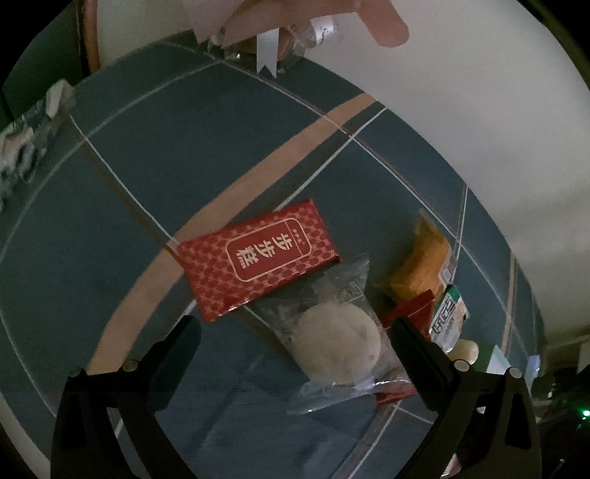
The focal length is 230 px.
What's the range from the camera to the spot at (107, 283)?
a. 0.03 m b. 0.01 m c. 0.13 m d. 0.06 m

c. 0.13 m

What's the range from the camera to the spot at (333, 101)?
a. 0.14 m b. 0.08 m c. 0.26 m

c. 0.26 m

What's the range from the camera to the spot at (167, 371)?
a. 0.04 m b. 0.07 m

b. 0.07 m

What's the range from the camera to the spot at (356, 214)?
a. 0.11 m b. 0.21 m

b. 0.21 m

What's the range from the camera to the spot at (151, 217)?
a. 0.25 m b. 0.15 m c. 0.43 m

b. 0.15 m

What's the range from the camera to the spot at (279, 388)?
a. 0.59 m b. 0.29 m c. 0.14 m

c. 0.14 m

